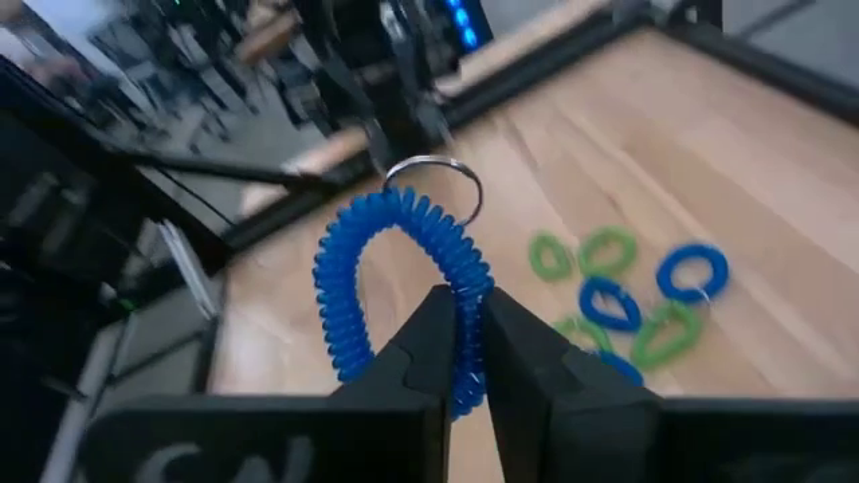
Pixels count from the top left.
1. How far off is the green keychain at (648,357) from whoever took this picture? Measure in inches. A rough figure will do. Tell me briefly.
13 inches, roughly.
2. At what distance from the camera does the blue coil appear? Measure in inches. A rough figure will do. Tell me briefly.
About 4 inches from the camera.
